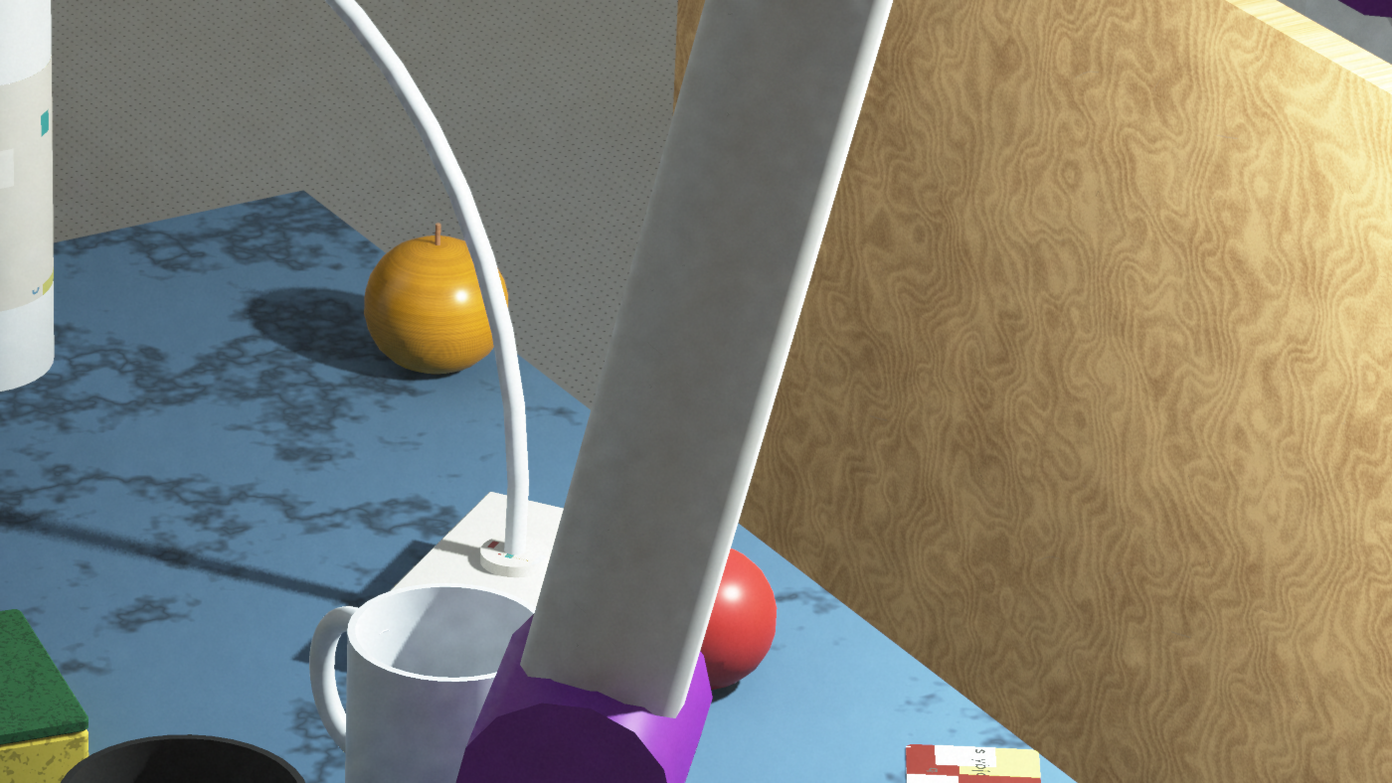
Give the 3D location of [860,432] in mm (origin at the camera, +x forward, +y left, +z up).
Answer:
(2761, -81, -20)

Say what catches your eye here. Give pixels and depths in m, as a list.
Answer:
- mug (412, 677): 2.107 m

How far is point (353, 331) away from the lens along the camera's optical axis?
259.2 cm

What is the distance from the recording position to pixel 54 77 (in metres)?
4.97

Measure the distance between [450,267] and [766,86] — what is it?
70.2 cm

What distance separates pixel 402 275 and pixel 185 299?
0.14 metres

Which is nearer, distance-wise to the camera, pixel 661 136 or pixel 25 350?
pixel 25 350

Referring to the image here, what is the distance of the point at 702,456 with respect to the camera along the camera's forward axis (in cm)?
190.4

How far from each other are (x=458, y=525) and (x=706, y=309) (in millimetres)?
495

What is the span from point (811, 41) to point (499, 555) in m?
0.54

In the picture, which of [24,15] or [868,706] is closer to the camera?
[868,706]

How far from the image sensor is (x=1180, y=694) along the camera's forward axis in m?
2.57

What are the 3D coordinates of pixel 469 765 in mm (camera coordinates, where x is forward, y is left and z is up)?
(1955, 79, -131)

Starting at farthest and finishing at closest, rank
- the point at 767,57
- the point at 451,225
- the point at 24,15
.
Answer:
the point at 451,225, the point at 24,15, the point at 767,57

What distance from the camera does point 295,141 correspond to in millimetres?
4867

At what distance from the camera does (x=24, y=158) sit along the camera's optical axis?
8.134 ft

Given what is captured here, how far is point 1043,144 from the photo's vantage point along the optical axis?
101.22 inches

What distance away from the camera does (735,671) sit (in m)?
2.28
